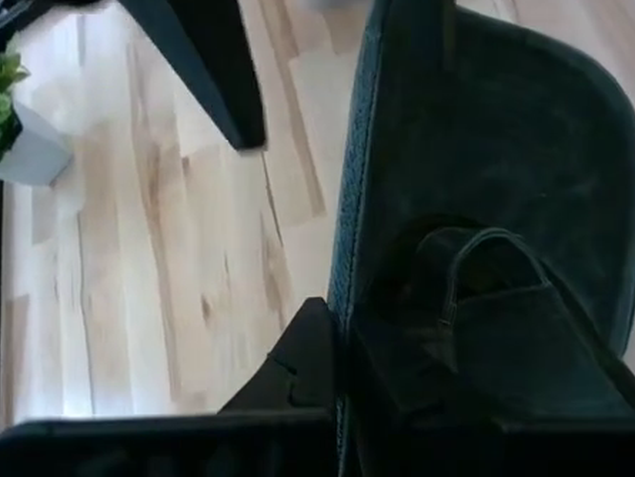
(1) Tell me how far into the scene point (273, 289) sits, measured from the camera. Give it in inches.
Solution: 15.0
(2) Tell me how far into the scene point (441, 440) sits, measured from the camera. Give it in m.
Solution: 0.051
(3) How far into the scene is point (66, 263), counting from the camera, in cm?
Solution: 48.3
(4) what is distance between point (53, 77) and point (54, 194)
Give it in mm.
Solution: 166
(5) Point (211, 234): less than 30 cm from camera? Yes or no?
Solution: no
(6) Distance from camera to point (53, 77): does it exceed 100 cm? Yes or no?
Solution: no
